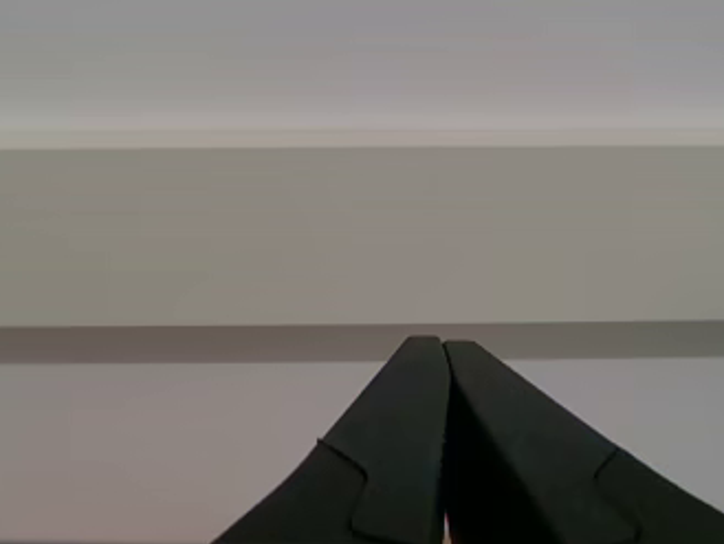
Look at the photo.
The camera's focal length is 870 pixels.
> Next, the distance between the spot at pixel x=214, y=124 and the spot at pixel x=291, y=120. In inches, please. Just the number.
1.4
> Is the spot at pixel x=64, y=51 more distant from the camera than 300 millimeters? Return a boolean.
True
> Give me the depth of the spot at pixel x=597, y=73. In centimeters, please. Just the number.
39.8
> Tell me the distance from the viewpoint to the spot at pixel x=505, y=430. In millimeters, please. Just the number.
78
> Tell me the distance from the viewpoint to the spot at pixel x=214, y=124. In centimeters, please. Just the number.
40.3
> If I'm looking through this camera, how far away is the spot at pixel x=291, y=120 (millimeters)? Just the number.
403
